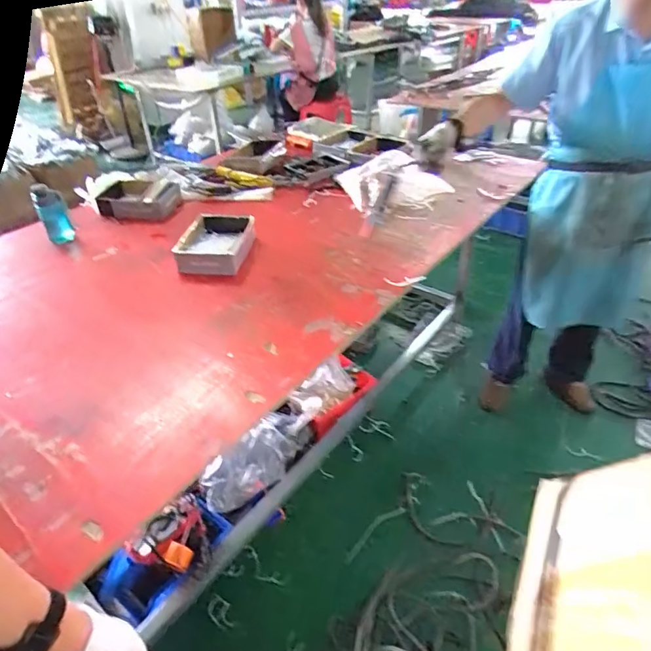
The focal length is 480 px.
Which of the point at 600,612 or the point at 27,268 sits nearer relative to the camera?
the point at 600,612

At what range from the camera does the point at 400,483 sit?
1661 millimetres

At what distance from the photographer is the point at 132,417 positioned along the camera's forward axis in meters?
0.922

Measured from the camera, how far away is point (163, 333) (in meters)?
1.176

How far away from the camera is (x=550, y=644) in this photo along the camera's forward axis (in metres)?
0.448

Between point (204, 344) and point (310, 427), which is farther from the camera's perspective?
point (310, 427)

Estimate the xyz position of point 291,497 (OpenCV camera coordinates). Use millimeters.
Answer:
(-116, 580, 1623)

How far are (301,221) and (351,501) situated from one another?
95.1cm

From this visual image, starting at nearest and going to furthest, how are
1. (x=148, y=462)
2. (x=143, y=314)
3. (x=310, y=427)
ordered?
1. (x=148, y=462)
2. (x=143, y=314)
3. (x=310, y=427)

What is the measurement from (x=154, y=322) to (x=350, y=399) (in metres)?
0.812

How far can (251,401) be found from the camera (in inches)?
37.48

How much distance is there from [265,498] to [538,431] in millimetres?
1096

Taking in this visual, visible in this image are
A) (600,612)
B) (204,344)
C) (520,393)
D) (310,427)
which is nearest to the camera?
(600,612)

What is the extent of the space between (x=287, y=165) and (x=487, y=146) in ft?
2.700

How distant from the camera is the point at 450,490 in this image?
160.7 cm

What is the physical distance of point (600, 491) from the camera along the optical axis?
0.556 meters

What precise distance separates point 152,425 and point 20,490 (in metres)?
0.228

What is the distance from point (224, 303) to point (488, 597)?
3.597ft

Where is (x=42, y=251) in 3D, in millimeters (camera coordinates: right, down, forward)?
(-860, -226, 1463)

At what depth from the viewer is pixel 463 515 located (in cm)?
154.0

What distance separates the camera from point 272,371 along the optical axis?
103.8 cm

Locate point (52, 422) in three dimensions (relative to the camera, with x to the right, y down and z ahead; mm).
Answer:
(-516, 183, 910)

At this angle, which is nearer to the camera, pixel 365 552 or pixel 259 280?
pixel 259 280
